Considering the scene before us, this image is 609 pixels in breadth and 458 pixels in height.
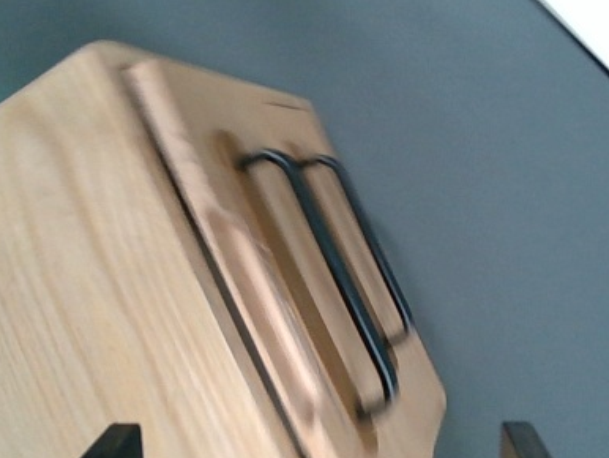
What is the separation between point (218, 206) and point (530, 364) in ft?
1.357

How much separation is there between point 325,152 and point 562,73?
0.763ft

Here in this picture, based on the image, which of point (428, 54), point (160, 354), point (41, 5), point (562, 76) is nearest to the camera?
point (160, 354)

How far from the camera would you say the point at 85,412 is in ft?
1.015

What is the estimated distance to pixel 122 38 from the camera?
694 millimetres

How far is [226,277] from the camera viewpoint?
0.287m

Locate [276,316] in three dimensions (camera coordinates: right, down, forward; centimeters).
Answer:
(-1.3, 4.1, 28.9)

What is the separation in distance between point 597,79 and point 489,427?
0.353 metres

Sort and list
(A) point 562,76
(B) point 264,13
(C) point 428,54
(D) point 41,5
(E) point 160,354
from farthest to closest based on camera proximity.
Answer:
(D) point 41,5, (B) point 264,13, (C) point 428,54, (A) point 562,76, (E) point 160,354

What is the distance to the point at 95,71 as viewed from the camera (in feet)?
0.948

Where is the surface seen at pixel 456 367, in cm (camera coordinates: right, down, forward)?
(15.5, 14.0, 60.7)

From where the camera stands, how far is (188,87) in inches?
13.06

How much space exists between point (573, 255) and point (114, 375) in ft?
1.420

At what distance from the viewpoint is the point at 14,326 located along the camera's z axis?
320 millimetres

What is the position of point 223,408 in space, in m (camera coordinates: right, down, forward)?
(-0.037, 0.082, 0.281)

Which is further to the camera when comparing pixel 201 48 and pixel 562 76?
pixel 201 48

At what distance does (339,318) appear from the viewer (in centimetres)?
38.4

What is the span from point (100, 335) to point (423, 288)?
14.90 inches

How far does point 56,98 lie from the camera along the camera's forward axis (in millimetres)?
301

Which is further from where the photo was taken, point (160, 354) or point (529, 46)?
point (529, 46)

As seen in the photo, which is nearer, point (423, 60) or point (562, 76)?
point (562, 76)

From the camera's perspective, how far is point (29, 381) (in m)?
0.321

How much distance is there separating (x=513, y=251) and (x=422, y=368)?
146mm
